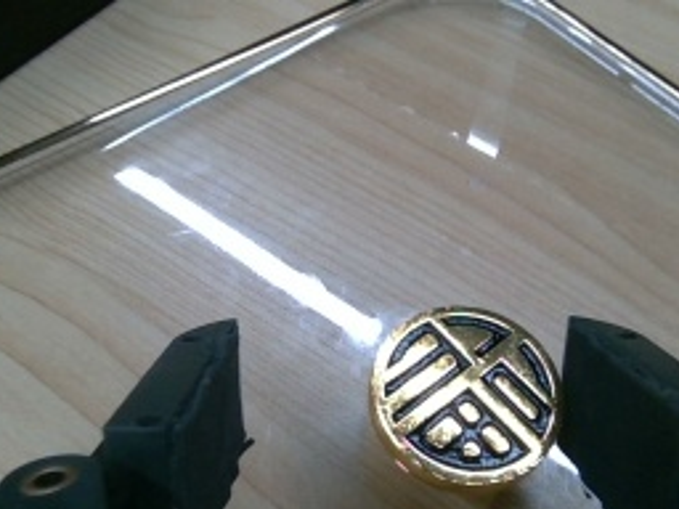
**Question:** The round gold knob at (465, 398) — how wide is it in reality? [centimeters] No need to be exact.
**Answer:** ~3 centimeters

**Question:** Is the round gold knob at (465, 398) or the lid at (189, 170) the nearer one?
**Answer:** the round gold knob

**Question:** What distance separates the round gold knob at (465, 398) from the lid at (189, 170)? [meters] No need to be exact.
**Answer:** ~0.10 meters

